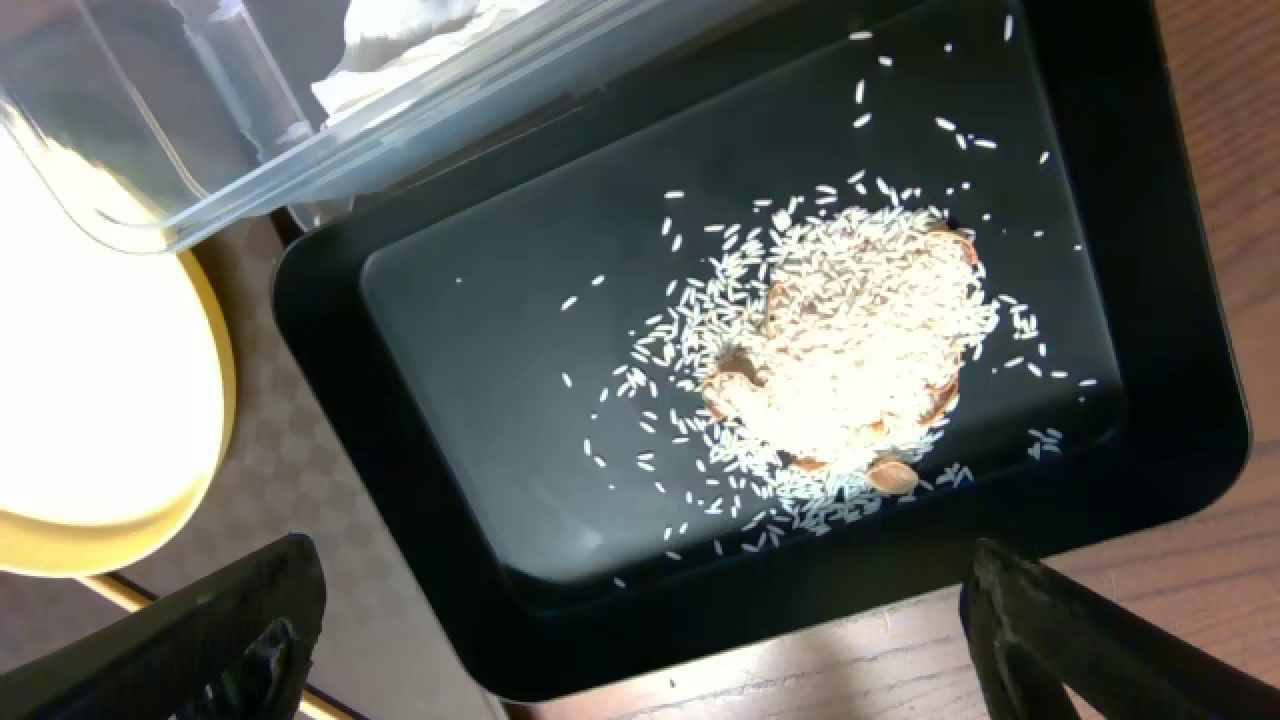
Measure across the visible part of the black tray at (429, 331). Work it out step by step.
Real size ≈ 27.9 cm
Edges: (346, 448), (1192, 201)
Size in pixels = √((1192 − 346)² + (448 − 201)²) = 881 px
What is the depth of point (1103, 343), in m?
0.228
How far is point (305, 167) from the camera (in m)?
0.141
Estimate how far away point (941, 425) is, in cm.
24.0
